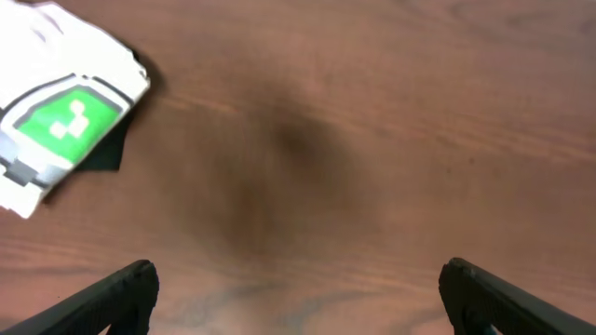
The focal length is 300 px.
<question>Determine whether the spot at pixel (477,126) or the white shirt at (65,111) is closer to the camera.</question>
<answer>I'd say the white shirt at (65,111).</answer>
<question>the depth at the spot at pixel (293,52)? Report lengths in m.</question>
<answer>Somewhere near 0.402 meters.</answer>
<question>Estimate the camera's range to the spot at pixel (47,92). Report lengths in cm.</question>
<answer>About 26.3 centimeters from the camera.</answer>
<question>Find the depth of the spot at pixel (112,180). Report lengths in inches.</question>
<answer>That's 12.2 inches.</answer>
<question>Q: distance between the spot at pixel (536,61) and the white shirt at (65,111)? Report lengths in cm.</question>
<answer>61.2 centimeters or so.</answer>
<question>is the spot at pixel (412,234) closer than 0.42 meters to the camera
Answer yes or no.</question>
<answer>Yes</answer>
